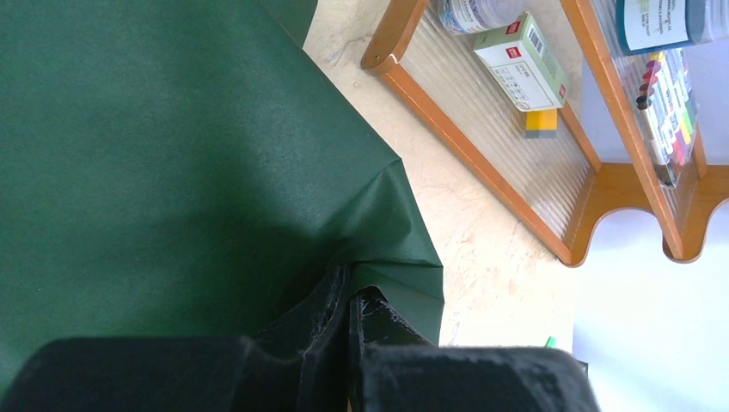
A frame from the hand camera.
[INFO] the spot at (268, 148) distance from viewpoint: 14 centimeters
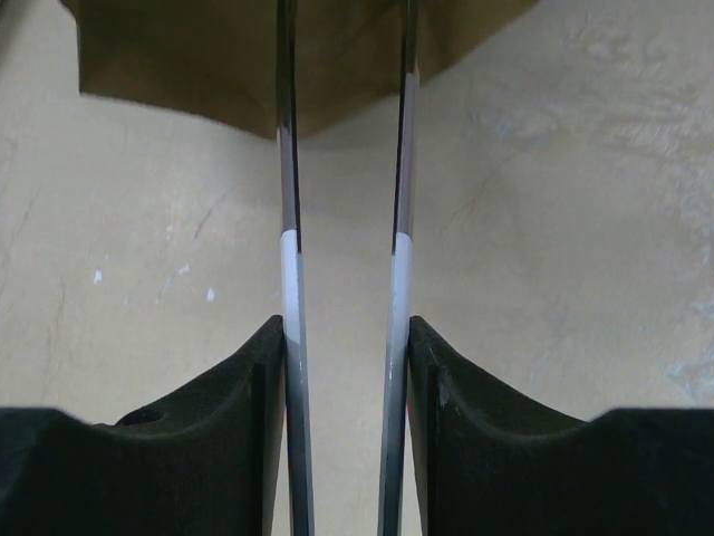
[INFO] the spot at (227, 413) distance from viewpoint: 8 centimeters
